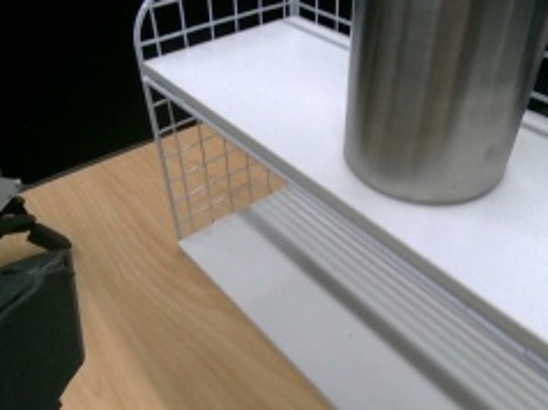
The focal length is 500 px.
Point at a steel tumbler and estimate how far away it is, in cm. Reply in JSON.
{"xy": [452, 5], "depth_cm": 18.9}
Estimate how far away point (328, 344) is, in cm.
41.2
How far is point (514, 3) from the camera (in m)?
0.189
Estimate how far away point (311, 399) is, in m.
0.389
